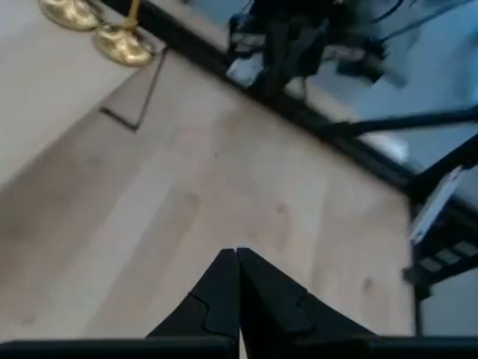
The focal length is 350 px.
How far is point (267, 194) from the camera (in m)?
0.56
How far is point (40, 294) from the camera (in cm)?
35.5
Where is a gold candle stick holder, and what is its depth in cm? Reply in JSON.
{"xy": [77, 15], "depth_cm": 36.7}
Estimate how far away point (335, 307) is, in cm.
49.0
